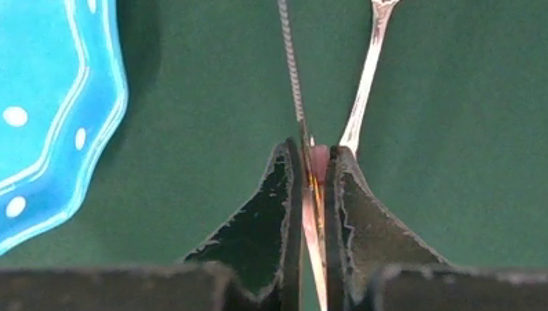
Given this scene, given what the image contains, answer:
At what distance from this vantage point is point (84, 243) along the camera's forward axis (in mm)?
260

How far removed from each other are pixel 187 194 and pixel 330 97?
0.072 metres

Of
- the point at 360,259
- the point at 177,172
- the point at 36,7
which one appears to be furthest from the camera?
the point at 177,172

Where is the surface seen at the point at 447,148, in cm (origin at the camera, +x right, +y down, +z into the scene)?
(7.7, -0.3, 25.8)

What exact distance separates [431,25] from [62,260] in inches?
7.08

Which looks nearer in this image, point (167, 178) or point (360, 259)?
point (360, 259)

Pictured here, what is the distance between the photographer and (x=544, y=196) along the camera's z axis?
279 mm

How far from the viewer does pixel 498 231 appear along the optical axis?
28.7 cm

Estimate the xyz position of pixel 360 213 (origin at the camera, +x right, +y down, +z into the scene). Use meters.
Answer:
(0.015, 0.009, 0.099)

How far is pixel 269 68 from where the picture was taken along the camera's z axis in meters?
0.228

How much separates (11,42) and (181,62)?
57mm

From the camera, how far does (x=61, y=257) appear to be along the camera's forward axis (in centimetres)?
26.2

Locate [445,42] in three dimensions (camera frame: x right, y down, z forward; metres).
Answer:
(0.068, -0.045, 0.230)

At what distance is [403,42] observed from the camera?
0.228 m

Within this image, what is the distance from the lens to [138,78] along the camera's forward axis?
0.225 metres

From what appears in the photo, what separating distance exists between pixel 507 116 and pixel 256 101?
4.34 inches

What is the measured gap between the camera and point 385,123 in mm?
247

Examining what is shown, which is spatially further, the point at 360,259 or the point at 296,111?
the point at 296,111

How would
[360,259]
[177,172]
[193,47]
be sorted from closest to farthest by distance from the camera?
1. [360,259]
2. [193,47]
3. [177,172]

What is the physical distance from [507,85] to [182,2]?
0.451 feet

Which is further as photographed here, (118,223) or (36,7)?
(118,223)

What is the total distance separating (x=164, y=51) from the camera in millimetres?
220

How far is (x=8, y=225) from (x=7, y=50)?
0.216ft
